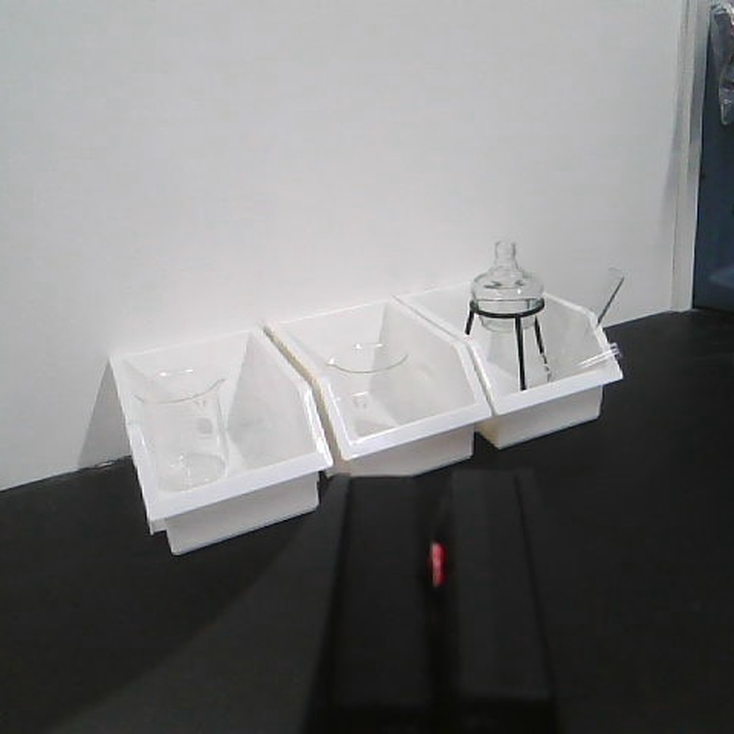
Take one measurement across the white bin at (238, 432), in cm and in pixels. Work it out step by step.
Physical size ≈ 15.0 cm
Opposite edges: (133, 458), (317, 413)
Size in the image = sqrt((317 - 133)^2 + (458 - 413)^2) = 189 px
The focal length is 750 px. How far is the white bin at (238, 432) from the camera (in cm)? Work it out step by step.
Depth = focal length * physical size / size in the image = 750 * 15.0 / 189 = 59.5 cm
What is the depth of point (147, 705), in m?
0.07
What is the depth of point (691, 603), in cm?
54.8
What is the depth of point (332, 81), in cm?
78.6
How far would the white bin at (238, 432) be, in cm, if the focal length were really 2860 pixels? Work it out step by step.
Depth = focal length * physical size / size in the image = 2860 * 15.0 / 189 = 227.0 cm
